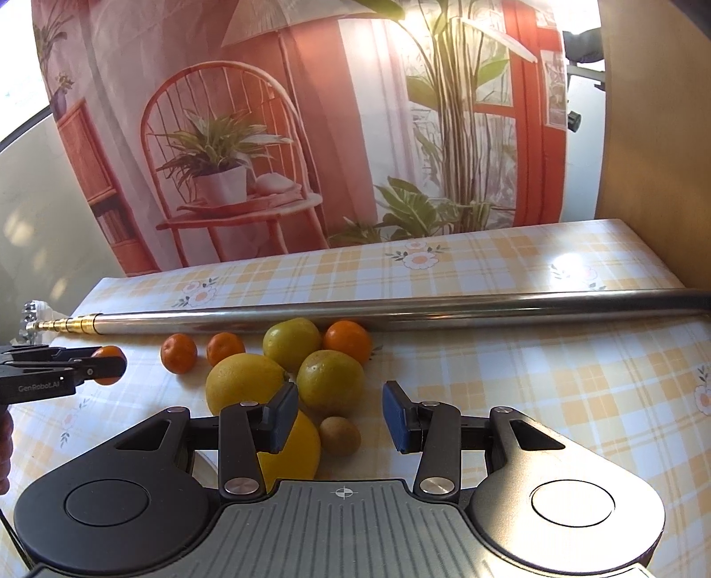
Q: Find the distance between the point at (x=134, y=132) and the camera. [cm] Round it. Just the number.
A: 59
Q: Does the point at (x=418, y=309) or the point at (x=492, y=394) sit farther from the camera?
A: point at (x=418, y=309)
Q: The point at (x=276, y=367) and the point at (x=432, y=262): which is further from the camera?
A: point at (x=432, y=262)
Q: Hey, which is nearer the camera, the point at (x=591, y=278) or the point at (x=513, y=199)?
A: point at (x=591, y=278)
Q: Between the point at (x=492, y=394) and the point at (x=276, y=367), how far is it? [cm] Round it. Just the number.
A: 15
